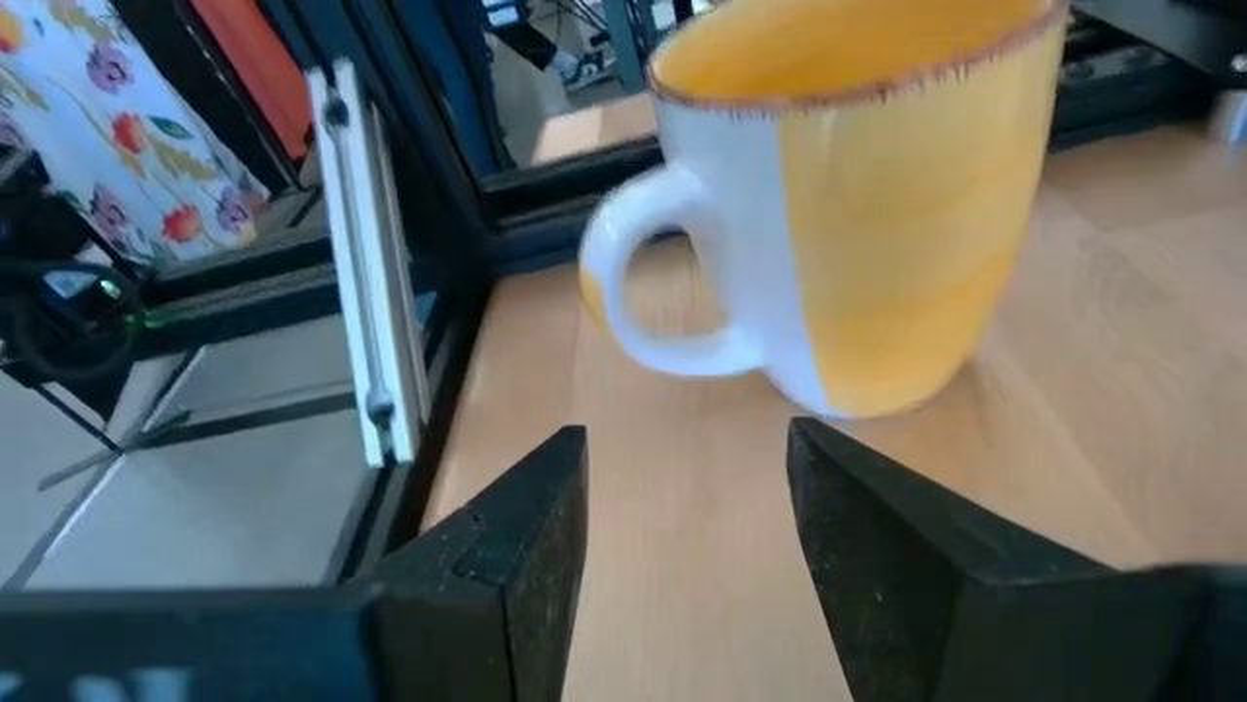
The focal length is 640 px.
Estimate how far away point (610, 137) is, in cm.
38.2
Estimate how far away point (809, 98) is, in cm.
11.7
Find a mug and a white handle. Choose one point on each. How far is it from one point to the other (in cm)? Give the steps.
Mug: at (854, 110), depth ≈ 11.5 cm
White handle: at (655, 203), depth ≈ 14.3 cm
Gap across the image ≈ 3.7 cm
Depth gap = 14.3 − 11.5 = 2.8 cm
Straight-line distance = √(gap across the image² + depth gap²) = √(3.7² + 2.8²) = 4.6 cm
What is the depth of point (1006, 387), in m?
0.180
